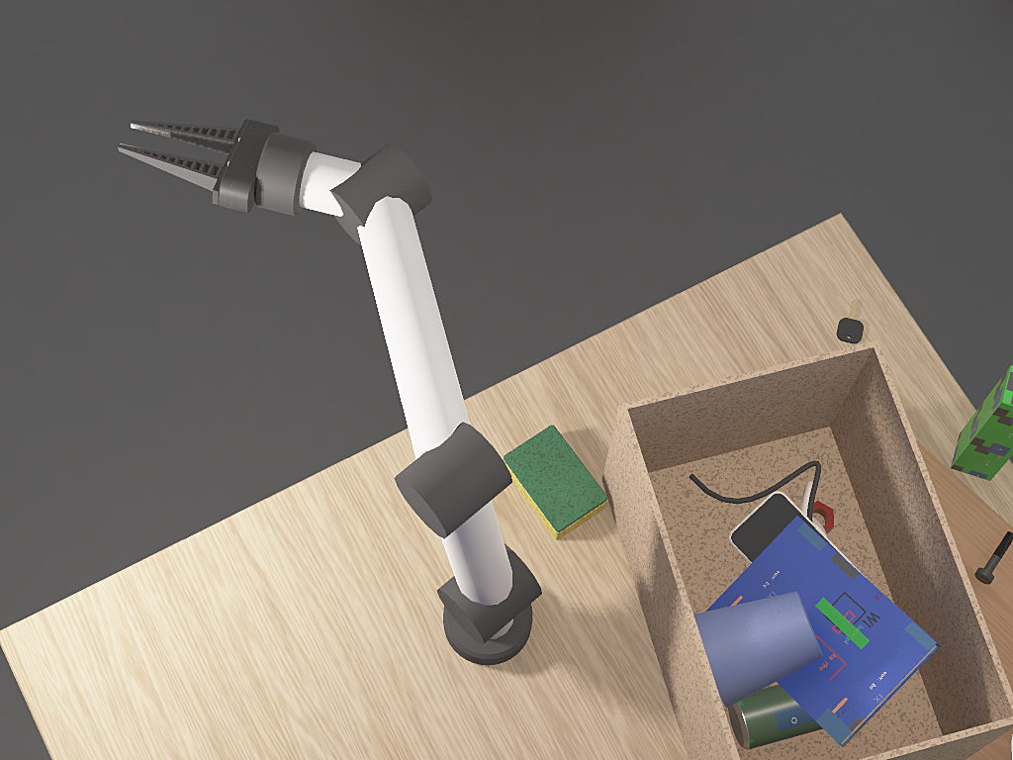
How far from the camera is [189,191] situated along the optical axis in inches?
116.88

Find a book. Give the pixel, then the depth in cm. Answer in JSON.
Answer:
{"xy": [841, 626], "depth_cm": 166.2}

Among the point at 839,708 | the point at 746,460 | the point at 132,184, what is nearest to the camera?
the point at 839,708

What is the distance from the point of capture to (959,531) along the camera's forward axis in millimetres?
1872

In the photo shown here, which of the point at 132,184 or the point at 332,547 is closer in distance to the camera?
the point at 332,547

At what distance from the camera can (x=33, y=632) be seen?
180.7cm

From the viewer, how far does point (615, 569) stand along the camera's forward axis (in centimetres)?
184.7

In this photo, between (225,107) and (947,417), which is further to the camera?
(225,107)

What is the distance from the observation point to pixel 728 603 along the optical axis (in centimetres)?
172.2

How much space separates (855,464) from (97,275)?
149.6cm

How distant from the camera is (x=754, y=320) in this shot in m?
1.958

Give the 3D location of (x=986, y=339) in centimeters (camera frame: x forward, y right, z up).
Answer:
(290.4, 78.4, 6.5)

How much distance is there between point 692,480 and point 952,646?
0.983ft

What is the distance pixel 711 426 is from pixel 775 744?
12.78 inches

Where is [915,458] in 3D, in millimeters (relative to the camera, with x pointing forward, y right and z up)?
(1669, 384, -74)

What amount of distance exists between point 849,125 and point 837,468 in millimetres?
1295

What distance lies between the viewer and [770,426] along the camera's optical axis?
6.068 feet

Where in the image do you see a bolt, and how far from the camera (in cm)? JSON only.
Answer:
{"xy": [994, 560], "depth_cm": 184.6}

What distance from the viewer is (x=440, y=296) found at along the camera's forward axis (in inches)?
114.51
